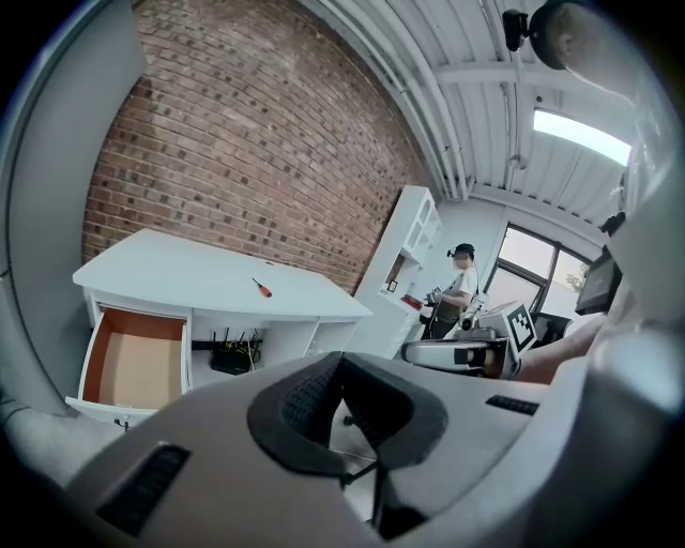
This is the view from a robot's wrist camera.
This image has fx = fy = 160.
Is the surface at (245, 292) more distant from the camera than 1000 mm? no
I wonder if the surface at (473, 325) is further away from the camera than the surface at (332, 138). no
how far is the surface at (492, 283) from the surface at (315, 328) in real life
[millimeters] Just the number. 2976
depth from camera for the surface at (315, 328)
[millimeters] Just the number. 757
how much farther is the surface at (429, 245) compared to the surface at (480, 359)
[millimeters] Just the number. 1921
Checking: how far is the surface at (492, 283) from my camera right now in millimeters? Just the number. 2127
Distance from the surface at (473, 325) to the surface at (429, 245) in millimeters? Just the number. 2186
